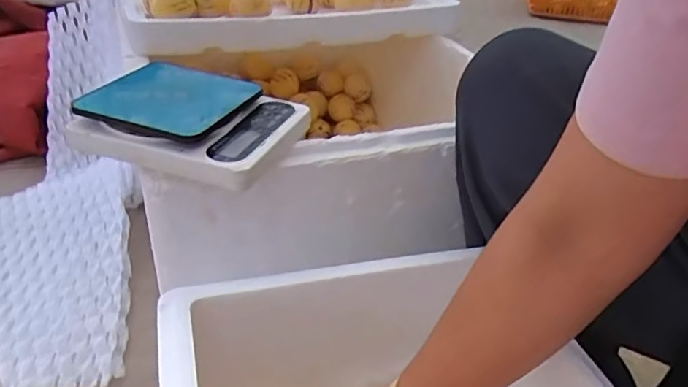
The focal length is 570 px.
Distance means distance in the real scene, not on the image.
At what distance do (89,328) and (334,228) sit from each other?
360mm

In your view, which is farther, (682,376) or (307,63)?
(307,63)

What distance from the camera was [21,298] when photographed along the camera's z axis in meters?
0.735

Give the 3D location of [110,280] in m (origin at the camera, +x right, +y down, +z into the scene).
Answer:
(-0.312, 0.116, 0.761)

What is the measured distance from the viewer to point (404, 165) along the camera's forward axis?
543 mm

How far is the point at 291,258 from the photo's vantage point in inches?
22.10

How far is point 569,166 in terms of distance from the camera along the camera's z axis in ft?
1.084

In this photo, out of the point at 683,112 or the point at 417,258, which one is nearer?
the point at 683,112

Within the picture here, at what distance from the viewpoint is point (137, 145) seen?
0.458 m

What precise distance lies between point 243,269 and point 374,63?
52.1 cm

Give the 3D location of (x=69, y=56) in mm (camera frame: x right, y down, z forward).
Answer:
(-471, -235, 979)

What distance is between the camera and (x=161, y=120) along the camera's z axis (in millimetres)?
454

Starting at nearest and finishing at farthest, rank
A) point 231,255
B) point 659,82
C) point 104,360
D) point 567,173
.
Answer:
1. point 659,82
2. point 567,173
3. point 231,255
4. point 104,360

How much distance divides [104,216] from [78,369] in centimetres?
26.3

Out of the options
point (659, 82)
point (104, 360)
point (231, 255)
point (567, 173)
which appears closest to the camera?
point (659, 82)

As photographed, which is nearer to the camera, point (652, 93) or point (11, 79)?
point (652, 93)

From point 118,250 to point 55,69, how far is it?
1.364 ft

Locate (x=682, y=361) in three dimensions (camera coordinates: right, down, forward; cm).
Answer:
(25.3, 12.6, 42.6)

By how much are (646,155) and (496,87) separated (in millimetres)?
195

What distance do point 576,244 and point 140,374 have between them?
1.733ft

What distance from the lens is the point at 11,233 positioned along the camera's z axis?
84.0cm

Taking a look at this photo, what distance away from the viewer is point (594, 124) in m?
0.298

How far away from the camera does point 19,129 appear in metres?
1.009
